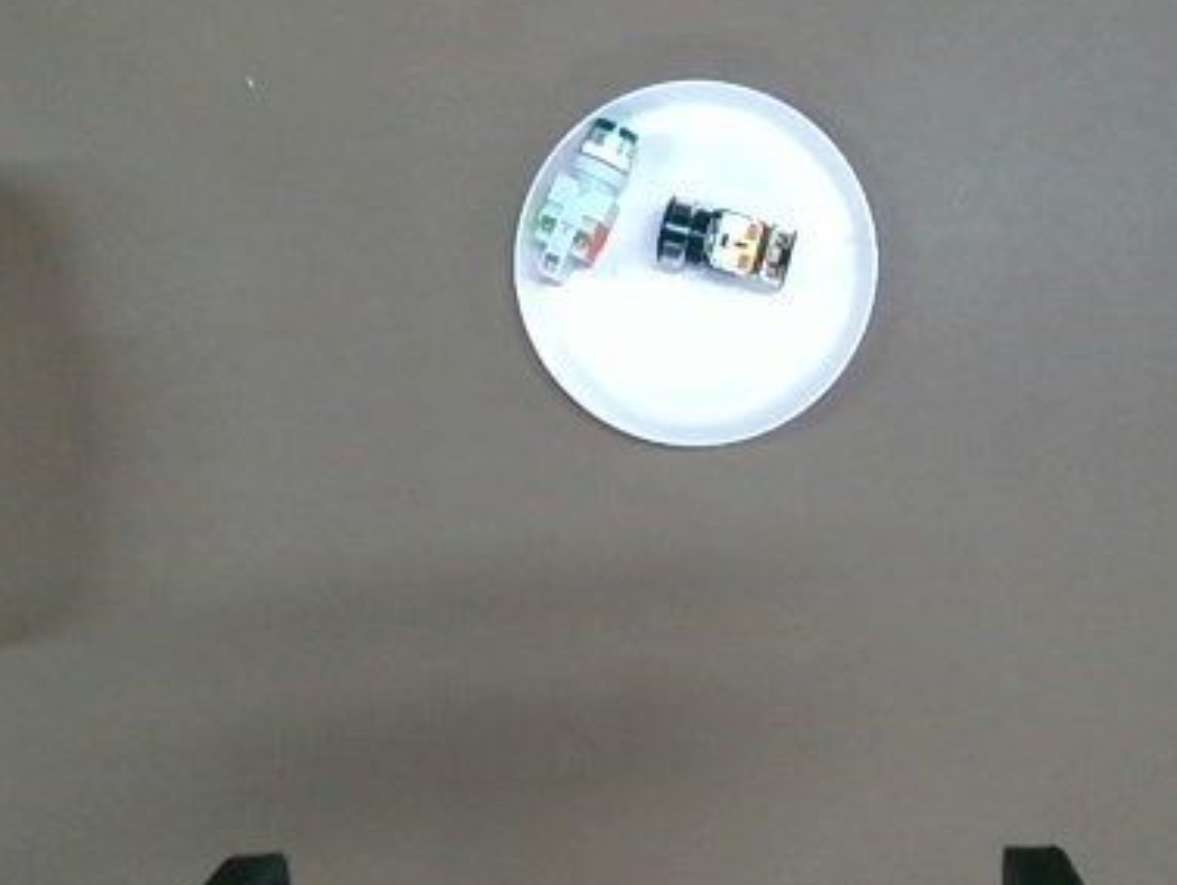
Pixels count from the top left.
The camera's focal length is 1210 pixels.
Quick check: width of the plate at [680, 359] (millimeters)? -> 186 millimeters, roughly.
